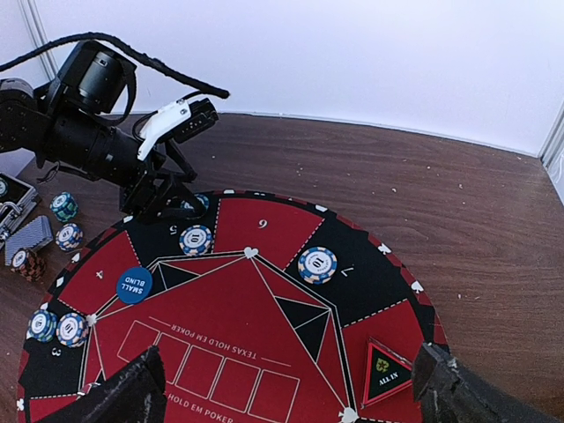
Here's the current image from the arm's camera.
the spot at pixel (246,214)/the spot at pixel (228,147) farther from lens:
The spot at pixel (228,147).
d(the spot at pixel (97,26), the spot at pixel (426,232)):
0.74m.
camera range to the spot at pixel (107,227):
0.37m.
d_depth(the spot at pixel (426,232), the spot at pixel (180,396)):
0.12m.
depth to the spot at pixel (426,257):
0.32m.
